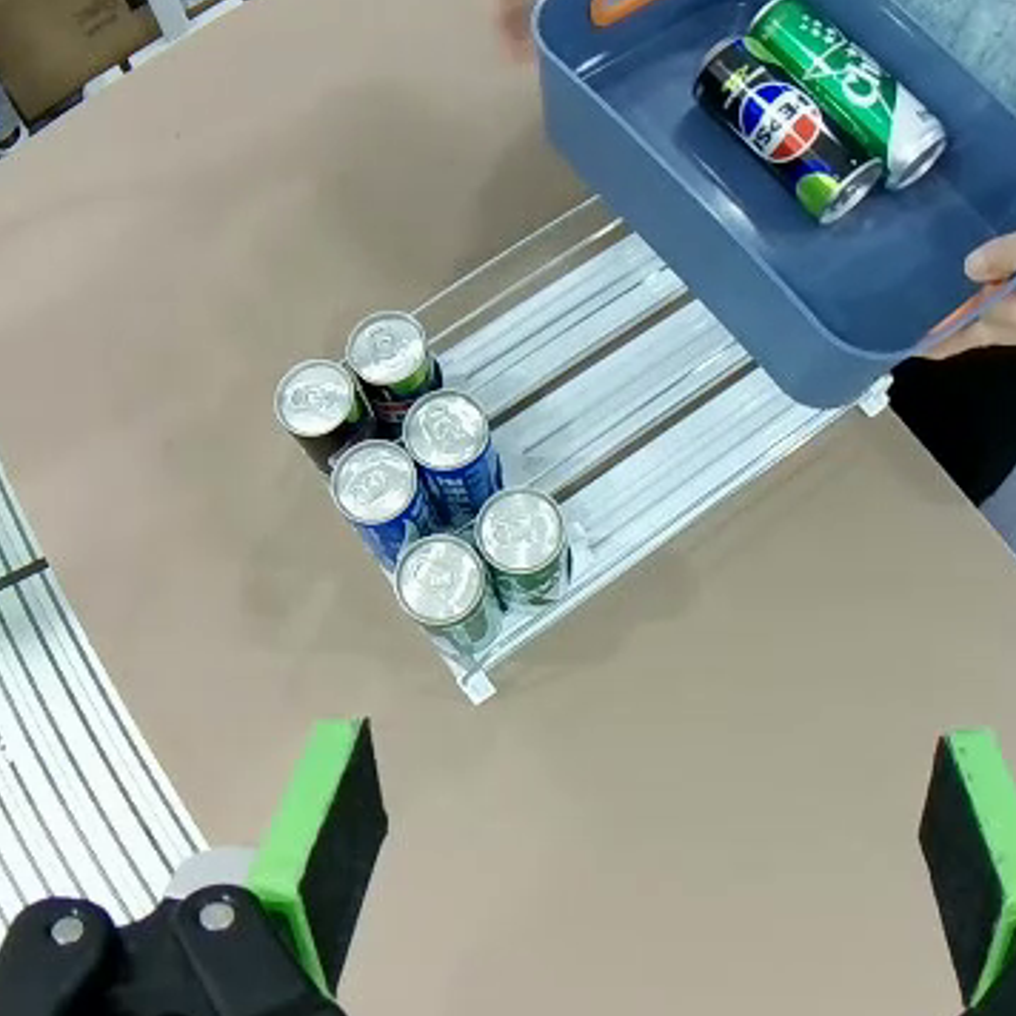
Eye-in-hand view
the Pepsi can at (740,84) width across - 4.5 cm
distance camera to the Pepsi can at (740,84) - 56.3 cm
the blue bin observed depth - 49.3 cm
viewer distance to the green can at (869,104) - 55.9 cm
